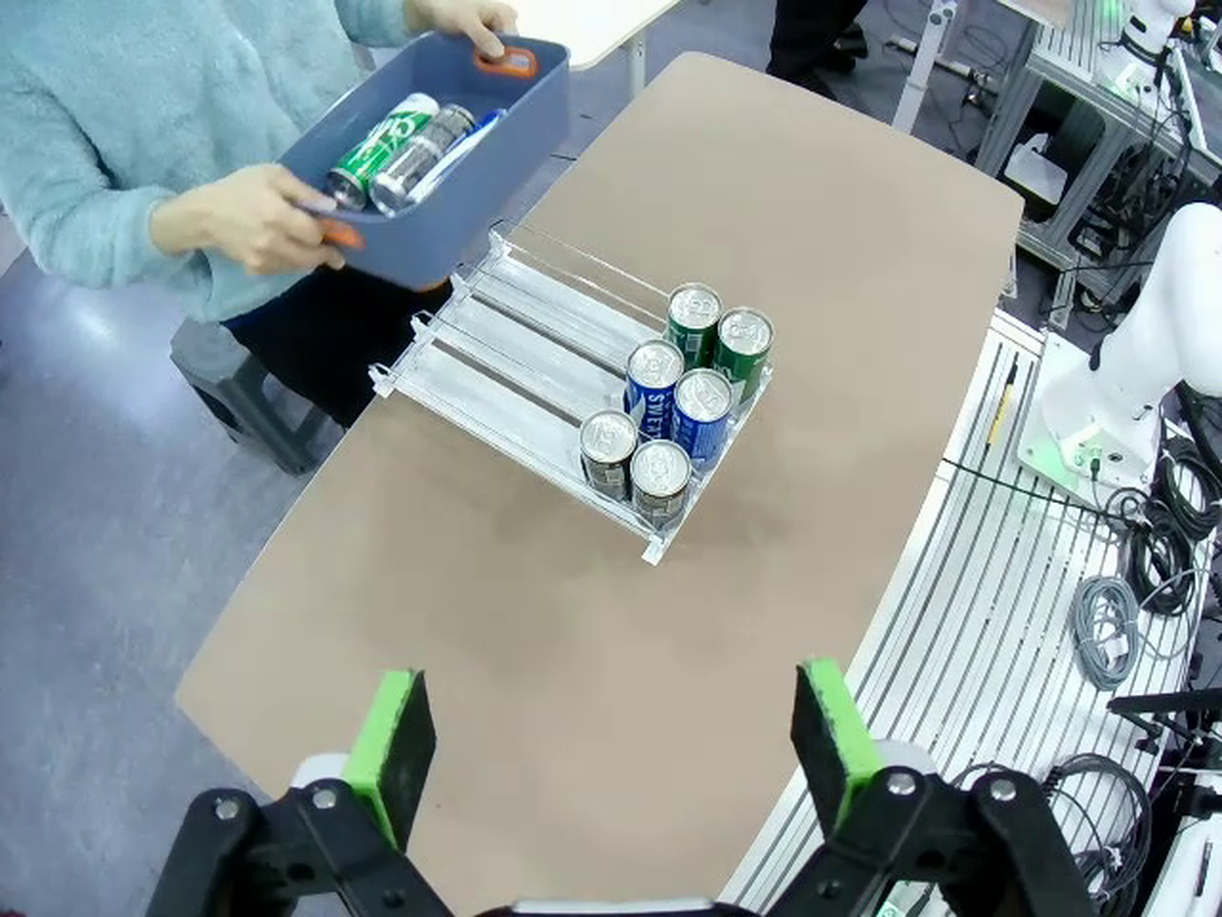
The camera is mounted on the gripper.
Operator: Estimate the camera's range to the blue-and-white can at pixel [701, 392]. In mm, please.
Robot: 592 mm
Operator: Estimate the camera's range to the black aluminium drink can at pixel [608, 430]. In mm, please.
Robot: 602 mm
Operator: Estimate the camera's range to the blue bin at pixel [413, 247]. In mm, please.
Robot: 536 mm
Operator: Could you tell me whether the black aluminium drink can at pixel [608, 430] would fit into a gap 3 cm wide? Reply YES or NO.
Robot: NO
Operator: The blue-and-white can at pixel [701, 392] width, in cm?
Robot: 4.8 cm
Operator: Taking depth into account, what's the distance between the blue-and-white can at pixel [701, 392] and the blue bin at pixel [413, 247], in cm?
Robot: 27.6 cm
